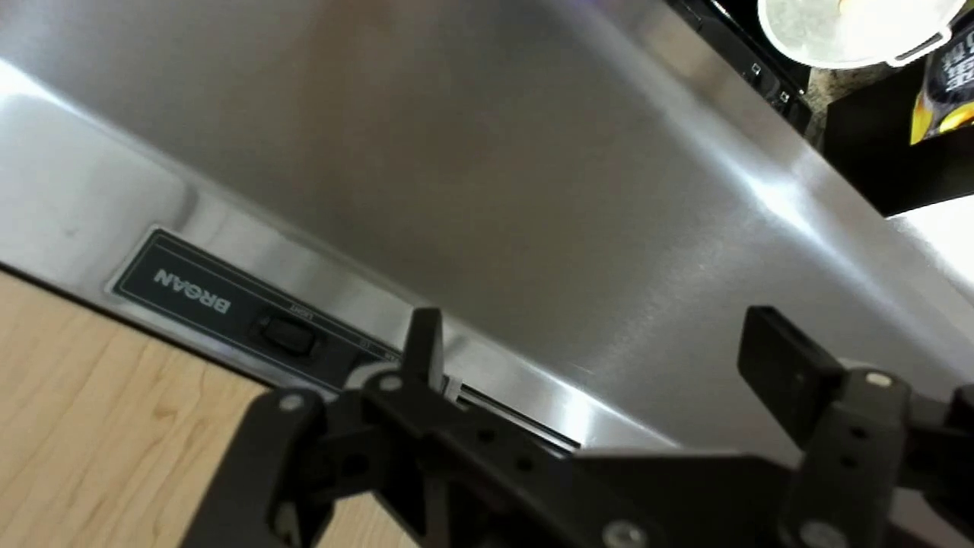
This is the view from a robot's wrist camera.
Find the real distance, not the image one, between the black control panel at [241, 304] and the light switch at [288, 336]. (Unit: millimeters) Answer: Around 23 mm, point to point.
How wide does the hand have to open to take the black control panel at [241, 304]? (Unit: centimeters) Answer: Approximately 3.0 cm.
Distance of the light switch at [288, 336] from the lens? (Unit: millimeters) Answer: It's roughly 241 mm from the lens.
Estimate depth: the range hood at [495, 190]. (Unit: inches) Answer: Approximately 8.7 in.
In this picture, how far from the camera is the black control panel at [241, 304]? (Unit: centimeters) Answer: The camera is 23.6 cm from the black control panel at [241, 304].
